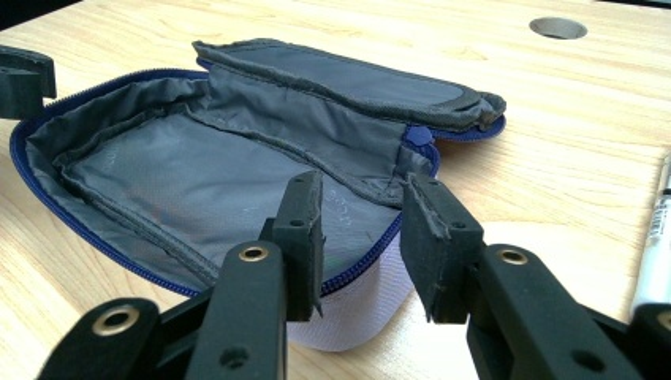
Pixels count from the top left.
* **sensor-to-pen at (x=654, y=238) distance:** 7 in.
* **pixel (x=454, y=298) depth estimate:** 3 in.
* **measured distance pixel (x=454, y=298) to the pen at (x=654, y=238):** 6 in.
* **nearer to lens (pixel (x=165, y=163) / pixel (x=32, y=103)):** Pixel (x=32, y=103).
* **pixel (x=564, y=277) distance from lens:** 6 in.
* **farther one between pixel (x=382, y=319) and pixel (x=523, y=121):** Pixel (x=523, y=121).
